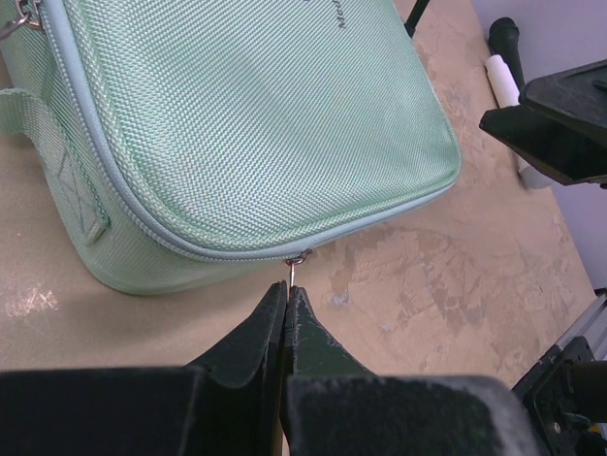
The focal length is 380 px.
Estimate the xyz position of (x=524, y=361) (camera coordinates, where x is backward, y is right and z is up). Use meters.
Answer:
(-0.397, 0.237, -0.143)

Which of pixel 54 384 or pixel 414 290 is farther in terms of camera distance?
pixel 414 290

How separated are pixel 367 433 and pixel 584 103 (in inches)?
9.59

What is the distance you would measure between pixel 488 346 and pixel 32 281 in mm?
372

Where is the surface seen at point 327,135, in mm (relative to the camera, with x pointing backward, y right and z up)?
(-168, 11, 41)

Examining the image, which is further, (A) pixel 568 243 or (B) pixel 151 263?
(A) pixel 568 243

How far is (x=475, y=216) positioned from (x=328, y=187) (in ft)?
1.10

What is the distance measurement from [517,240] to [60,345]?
0.50 meters

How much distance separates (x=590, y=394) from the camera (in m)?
0.39

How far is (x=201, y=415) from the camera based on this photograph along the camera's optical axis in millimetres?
38

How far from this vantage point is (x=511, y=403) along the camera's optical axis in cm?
3.2

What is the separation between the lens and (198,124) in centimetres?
13.0

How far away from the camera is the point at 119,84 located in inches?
4.62

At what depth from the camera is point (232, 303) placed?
218 millimetres

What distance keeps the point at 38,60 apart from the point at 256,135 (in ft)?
0.26

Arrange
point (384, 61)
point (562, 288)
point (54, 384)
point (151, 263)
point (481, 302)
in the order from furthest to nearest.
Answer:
point (562, 288), point (481, 302), point (384, 61), point (151, 263), point (54, 384)

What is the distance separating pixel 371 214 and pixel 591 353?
0.50 meters

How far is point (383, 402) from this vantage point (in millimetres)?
31

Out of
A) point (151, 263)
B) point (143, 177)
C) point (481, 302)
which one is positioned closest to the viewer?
point (143, 177)

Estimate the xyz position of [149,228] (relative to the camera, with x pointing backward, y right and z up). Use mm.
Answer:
(-117, -47, 0)

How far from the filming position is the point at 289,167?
0.487 feet

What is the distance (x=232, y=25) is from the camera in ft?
0.50

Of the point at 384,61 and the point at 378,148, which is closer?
the point at 378,148
